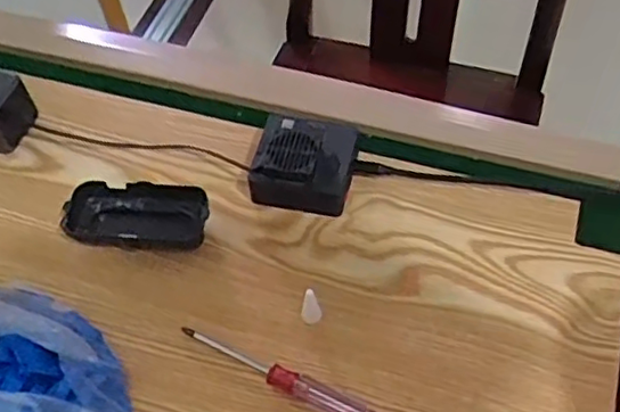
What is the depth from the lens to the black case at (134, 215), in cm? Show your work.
Edge pixels: (62, 209), (208, 218)
True size across the line of sight ~ 11.6 cm
Apparent size = sqrt((208 - 62)**2 + (218 - 209)**2) = 146 px
Focal length ~ 710 px
Distance = focal length * true size / apparent size = 710 * 11.6 / 146 = 56.4 cm
